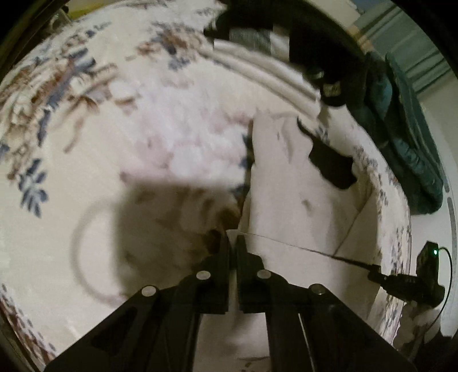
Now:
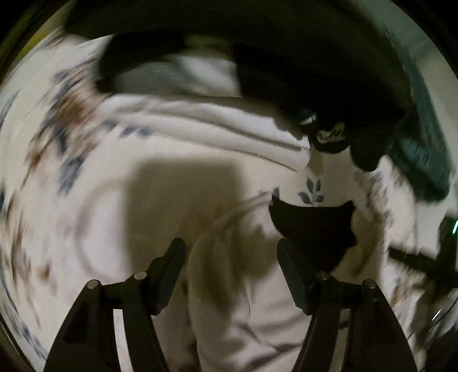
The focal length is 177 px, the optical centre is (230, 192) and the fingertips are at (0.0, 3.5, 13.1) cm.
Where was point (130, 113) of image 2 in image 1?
[222, 53]
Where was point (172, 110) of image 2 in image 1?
[250, 59]
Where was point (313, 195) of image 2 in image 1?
[323, 136]
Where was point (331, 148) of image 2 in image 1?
[332, 102]
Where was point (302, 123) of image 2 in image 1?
[315, 77]
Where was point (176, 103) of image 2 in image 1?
[253, 56]
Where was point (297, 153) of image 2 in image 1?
[313, 102]
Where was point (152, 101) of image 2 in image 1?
[241, 50]
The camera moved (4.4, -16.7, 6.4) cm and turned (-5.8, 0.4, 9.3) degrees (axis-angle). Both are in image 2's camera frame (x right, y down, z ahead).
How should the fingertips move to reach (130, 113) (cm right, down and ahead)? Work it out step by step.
In image 1: (222, 53)
Lens distortion: too large to triangulate
Depth by eye: about 13.1 cm
Right of the camera: about -9.3 cm
Down from the camera: about -7.4 cm
Offset = (right, down, depth) - fingertips = (-9.3, -7.4, 13.1) - (0.0, 3.5, 13.1) = (-9.3, -10.9, 0.0) cm
Would closing now pinch that exact spot? no
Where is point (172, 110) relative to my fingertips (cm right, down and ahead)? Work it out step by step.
In image 1: (250, 59)
Lens distortion: too large to triangulate
Depth by eye: about 13.3 cm
Right of the camera: about -5.0 cm
Down from the camera: about -7.0 cm
Offset = (right, down, depth) - fingertips = (-5.0, -7.0, 13.3) - (0.0, 3.5, 13.1) = (-5.0, -10.5, 0.2) cm
Would closing now pinch that exact spot? no
